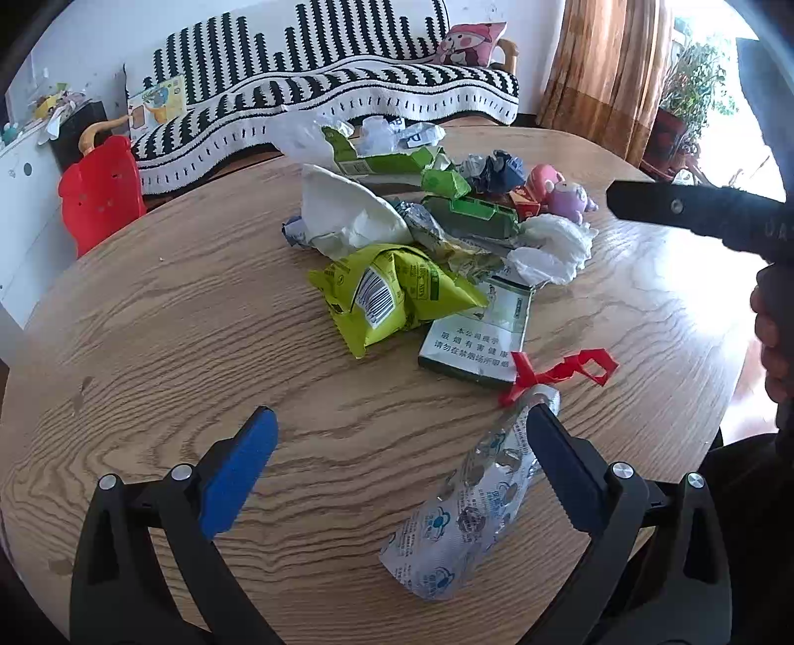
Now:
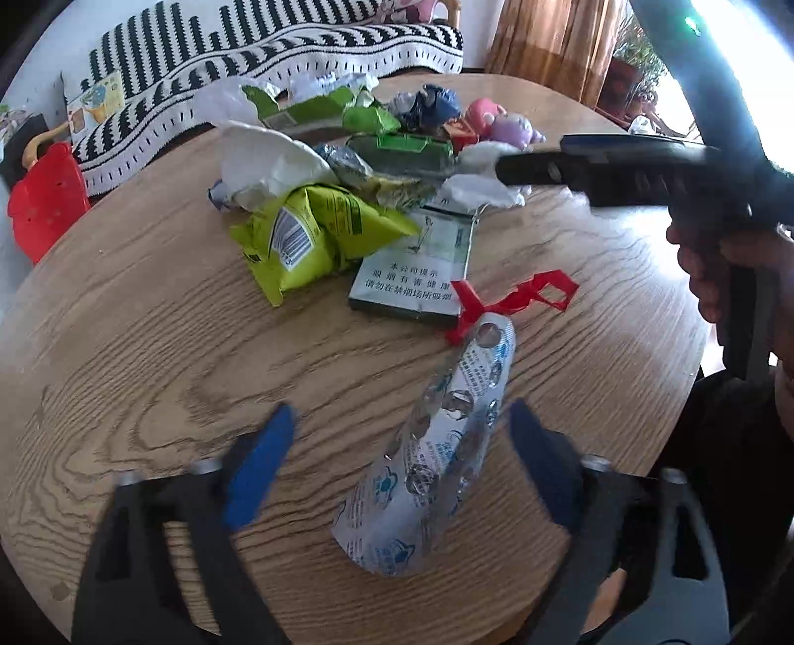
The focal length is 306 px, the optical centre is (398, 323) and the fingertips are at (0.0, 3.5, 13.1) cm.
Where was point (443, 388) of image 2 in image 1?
[497, 445]
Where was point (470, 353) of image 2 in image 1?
[523, 418]
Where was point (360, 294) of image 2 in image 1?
[429, 353]
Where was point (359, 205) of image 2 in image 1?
[438, 273]
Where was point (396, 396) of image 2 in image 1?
[452, 446]
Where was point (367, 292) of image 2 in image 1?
[436, 352]
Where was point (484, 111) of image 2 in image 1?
[545, 178]
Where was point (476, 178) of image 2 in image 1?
[538, 252]
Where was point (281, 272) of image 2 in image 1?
[366, 328]
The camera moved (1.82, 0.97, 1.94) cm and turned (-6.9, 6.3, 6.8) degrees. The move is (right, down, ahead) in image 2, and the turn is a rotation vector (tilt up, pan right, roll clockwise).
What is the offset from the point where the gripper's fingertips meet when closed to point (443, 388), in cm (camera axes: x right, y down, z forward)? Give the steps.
Same point in image 1: (497, 445)
Lens distortion: too large to triangulate
Depth by eye ~ 11.5 cm
Right of the camera = (x - centre x) * depth / focal length = (443 - 398) * 11.5 / 306 = 1.7 cm
Down from the camera = (y - centre y) * depth / focal length = (388 - 323) * 11.5 / 306 = 2.4 cm
From the fingertips = (right, down, depth) - fingertips = (1.7, 2.4, 11.5) - (0.0, 3.5, 13.1) = (1.7, -1.1, -1.6) cm
Between the fingers? maybe
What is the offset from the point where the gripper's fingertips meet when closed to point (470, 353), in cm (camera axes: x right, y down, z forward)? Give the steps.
Same point in image 1: (523, 418)
Lens distortion: too large to triangulate
Depth by eye ~ 11.8 cm
Right of the camera = (x - centre x) * depth / focal length = (470 - 398) * 11.8 / 306 = 2.8 cm
Down from the camera = (y - centre y) * depth / focal length = (353 - 323) * 11.8 / 306 = 1.2 cm
From the fingertips = (right, down, depth) - fingertips = (2.8, 1.2, 11.8) - (0.0, 3.5, 13.1) = (2.8, -2.3, -1.3) cm
Between the fingers? no
